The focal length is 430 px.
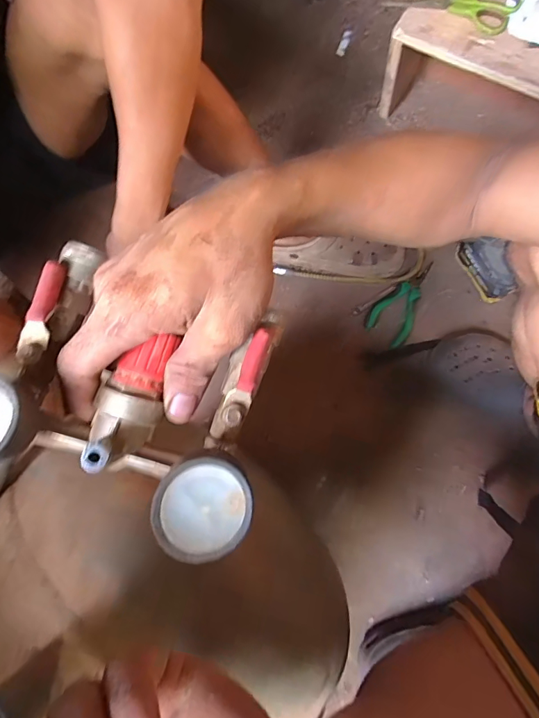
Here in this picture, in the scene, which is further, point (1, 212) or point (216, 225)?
point (1, 212)

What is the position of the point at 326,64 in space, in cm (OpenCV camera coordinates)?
(12.1, -63.5, 83.2)

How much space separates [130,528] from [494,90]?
88.3cm

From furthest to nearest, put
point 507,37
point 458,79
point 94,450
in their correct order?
point 458,79 → point 507,37 → point 94,450

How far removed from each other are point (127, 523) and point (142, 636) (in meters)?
0.06

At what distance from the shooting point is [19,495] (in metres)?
0.31

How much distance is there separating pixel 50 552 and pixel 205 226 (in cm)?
20.9

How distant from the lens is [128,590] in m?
0.26

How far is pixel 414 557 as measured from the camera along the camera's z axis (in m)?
0.64

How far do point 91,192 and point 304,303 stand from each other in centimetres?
39.4

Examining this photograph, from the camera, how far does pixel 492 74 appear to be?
0.56 metres

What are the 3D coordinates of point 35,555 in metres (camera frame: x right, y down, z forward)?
(-0.133, 0.110, 0.276)

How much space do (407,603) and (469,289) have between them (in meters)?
0.47

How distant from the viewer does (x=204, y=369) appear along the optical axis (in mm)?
229

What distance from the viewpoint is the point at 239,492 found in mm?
192

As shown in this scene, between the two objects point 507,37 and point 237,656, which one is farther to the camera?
point 507,37

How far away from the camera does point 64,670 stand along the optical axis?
0.831 feet

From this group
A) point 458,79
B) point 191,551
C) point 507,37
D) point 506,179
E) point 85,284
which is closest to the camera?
point 191,551

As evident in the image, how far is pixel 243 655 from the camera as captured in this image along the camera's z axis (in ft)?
0.88

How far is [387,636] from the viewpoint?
0.61m

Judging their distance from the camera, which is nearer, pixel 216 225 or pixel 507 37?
pixel 216 225

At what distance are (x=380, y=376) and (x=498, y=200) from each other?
41.5cm

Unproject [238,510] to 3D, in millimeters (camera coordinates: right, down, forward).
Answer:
(-12, 62, 192)
